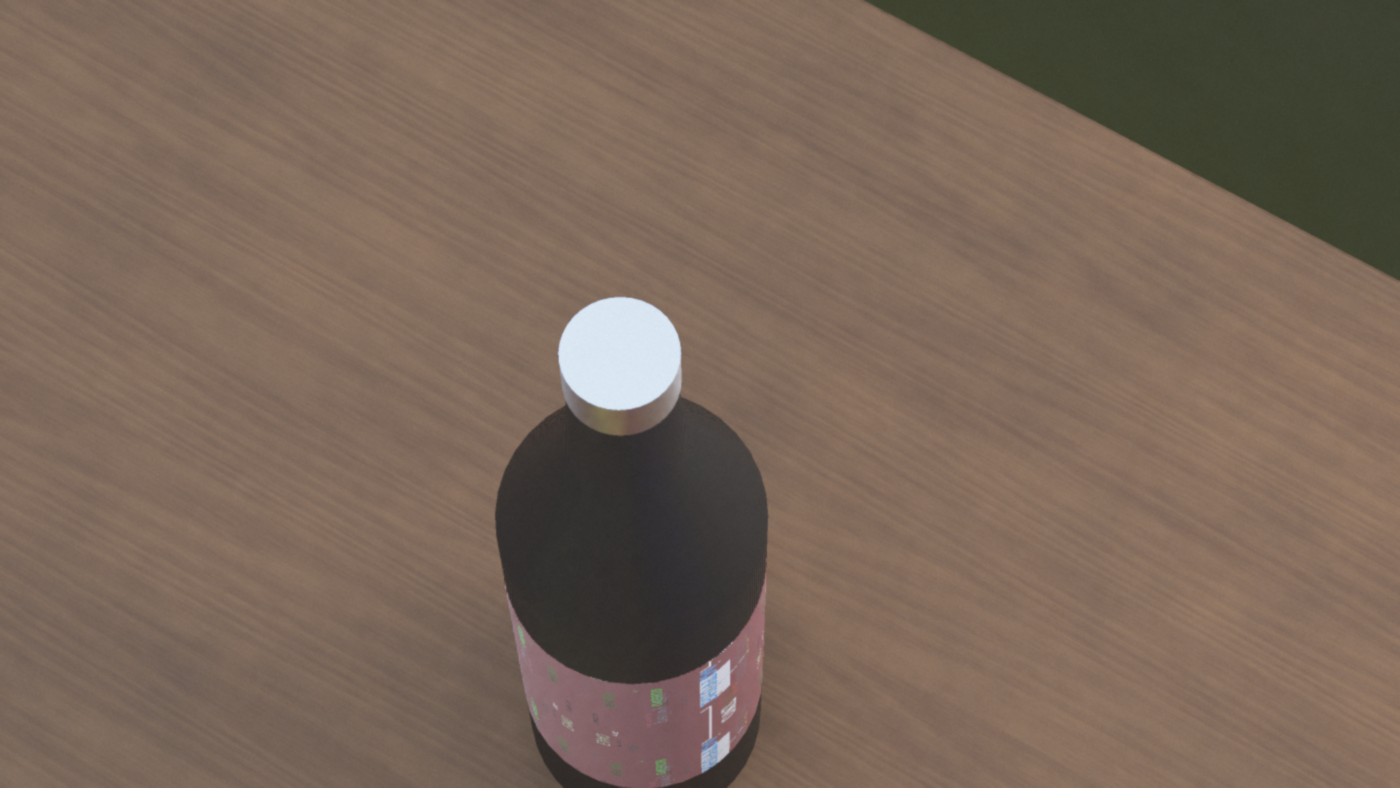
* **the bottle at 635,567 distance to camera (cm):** 88
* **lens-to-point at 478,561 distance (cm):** 110
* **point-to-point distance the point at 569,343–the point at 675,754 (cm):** 23
